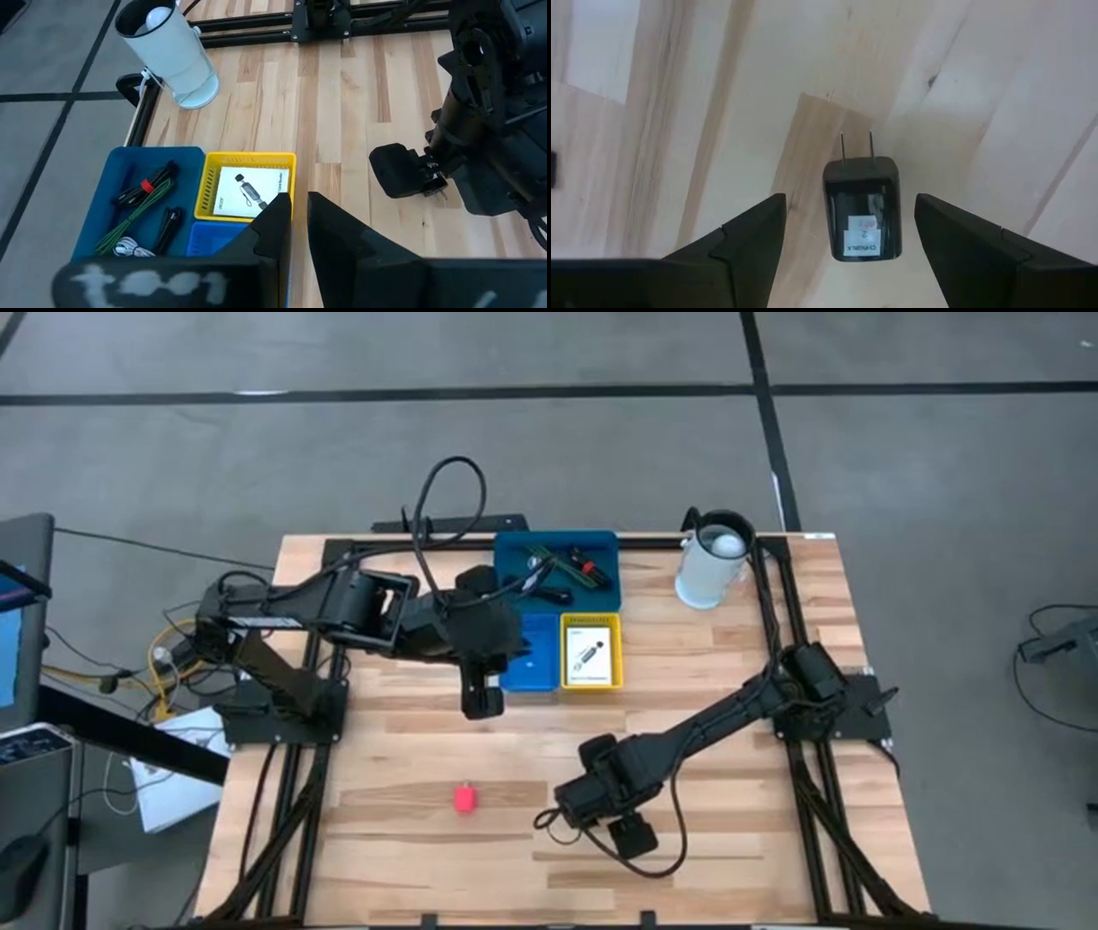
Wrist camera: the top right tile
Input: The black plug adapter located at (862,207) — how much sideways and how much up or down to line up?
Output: 0.4cm to the right, 0.3cm down
